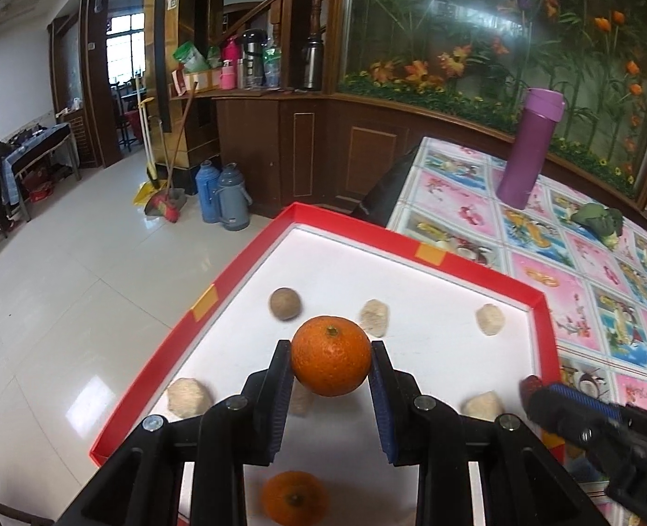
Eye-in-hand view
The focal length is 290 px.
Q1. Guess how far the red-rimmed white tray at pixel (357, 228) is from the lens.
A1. Roughly 26.0 cm from the viewpoint.

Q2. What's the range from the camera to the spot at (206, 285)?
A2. About 128.4 cm.

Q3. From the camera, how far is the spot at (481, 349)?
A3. Close to 19.7 cm.

